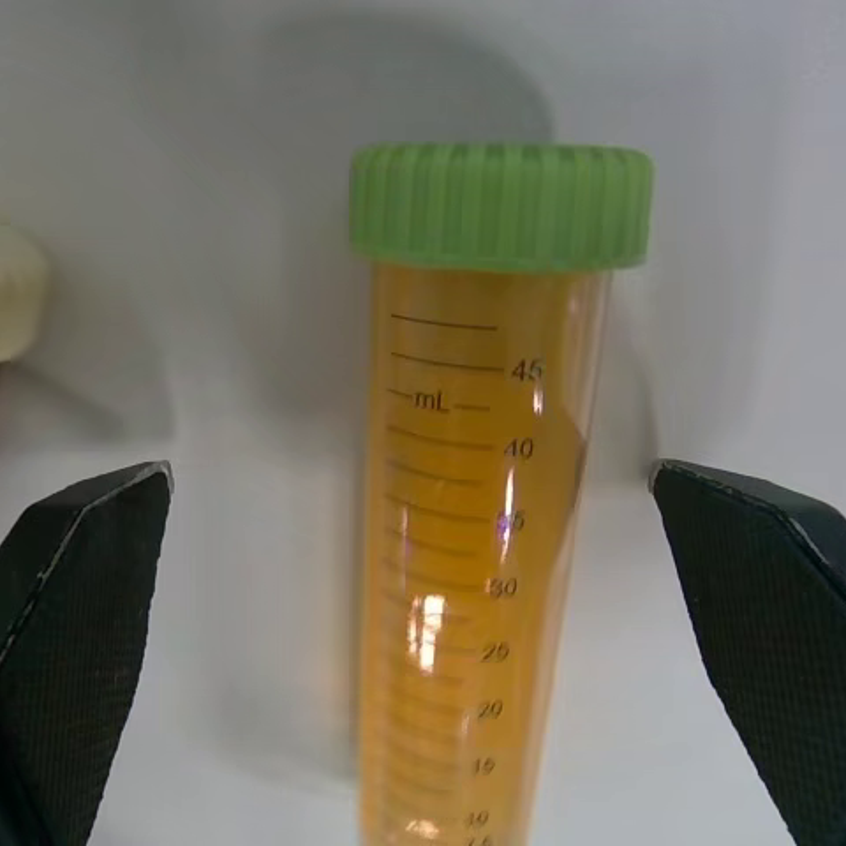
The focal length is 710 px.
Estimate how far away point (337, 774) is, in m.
0.135
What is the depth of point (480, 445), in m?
0.087
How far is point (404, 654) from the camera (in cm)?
9.8
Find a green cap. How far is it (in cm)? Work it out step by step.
Pixel: (464, 207)
Opposite edges: (353, 207), (649, 207)
Span in pixels = 649 − 353 = 296 px
True span ≈ 3.5 cm
Distance from the camera = focal length × true span ÷ span in pixels = 710 × 3.5 ÷ 296 = 8.4 cm
